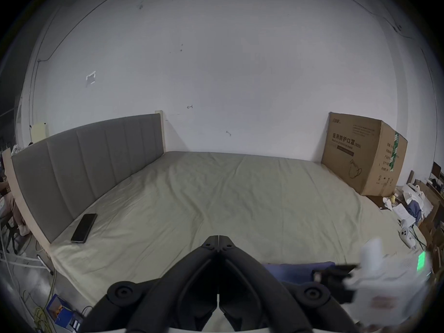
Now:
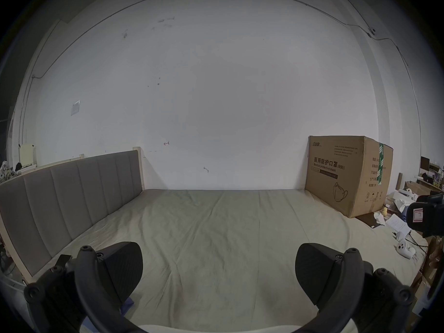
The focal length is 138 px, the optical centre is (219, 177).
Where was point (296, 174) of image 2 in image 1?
[314, 147]
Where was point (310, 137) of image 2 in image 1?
[330, 113]
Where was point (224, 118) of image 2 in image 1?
[249, 85]
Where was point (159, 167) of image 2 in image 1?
[182, 130]
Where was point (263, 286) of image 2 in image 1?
[287, 235]
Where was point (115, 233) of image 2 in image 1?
[142, 189]
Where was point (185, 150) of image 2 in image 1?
[209, 114]
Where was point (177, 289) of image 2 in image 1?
[210, 235]
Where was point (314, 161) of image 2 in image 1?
[333, 136]
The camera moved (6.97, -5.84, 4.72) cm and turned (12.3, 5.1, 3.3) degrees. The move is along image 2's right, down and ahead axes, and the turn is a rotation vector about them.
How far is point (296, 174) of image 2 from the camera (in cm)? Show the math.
In image 1: (314, 147)
Lens distortion: too large to triangulate
Estimated depth ~ 114.4 cm
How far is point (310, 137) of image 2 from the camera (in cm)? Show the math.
In image 1: (330, 113)
Lens distortion: too large to triangulate
Estimated depth ~ 104.2 cm
